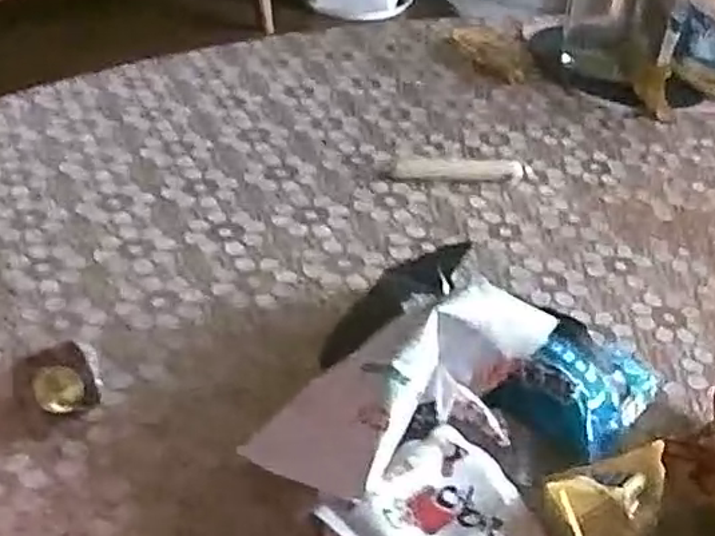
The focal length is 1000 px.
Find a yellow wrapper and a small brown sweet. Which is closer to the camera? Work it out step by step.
Yellow wrapper: pixel (607, 513), depth ≈ 35.2 cm
Small brown sweet: pixel (60, 388), depth ≈ 41.2 cm
Compare the depths: 35.2 < 41.2
Closer: yellow wrapper
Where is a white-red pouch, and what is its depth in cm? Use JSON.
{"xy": [440, 532], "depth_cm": 35.0}
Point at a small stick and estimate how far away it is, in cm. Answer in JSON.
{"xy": [459, 170], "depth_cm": 57.5}
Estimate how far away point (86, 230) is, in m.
0.530
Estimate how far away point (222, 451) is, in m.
0.419
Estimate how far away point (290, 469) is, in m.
0.382
